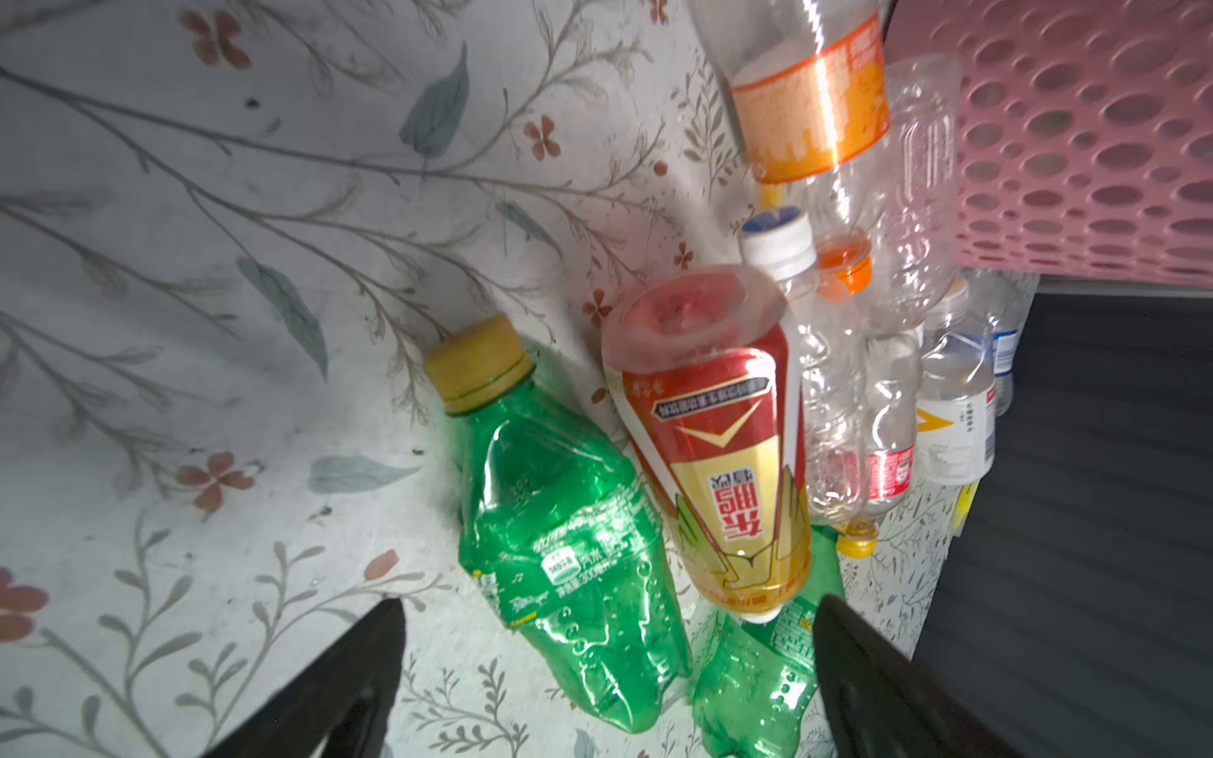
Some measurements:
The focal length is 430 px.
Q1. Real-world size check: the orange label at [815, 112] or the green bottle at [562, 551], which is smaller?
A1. orange label

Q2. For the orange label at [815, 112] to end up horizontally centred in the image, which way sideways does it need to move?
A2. left

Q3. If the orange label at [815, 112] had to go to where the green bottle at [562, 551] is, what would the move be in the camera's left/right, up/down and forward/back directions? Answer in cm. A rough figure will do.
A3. left: 10, then down: 15, then back: 3

